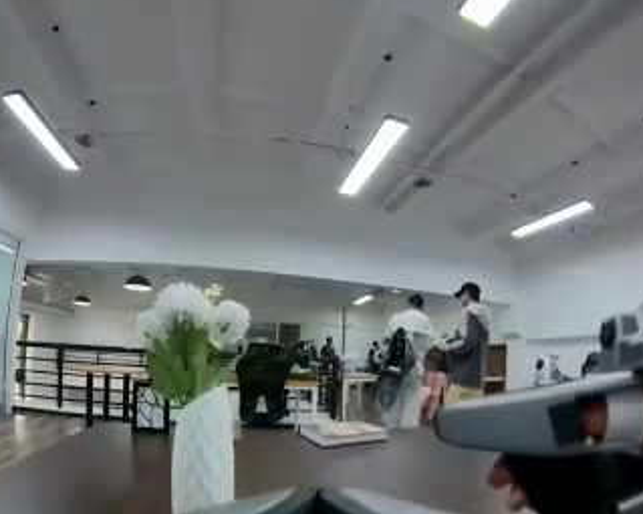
[request] What is the depth value of the surface at (x=386, y=79) (meters)? Round it. Number only.
[reply] 2.9
[request] depth from camera for the surface at (x=517, y=400)
Report lengths in meters. Round it. Number only.
[reply] 0.1
[request] How far do you reckon the surface at (x=119, y=232) is from the surface at (x=517, y=400) (meters)? Round it. Number only.
[reply] 4.5
[request] Can you tell me whether the surface at (x=125, y=174) or the surface at (x=515, y=498) is closer to the camera?
[reply] surface at (x=515, y=498)
[request] camera to the surface at (x=434, y=267) distance pls
Report lengths in meters. Round it. Number only.
[reply] 4.7
[request] What's the as-the-crow-flies distance from the surface at (x=125, y=174) to the surface at (x=515, y=498) (meters)? Round it. Number only.
[reply] 4.9
[request] Pick the nearer of the surface at (x=119, y=232) and the surface at (x=277, y=81).
[reply] surface at (x=277, y=81)
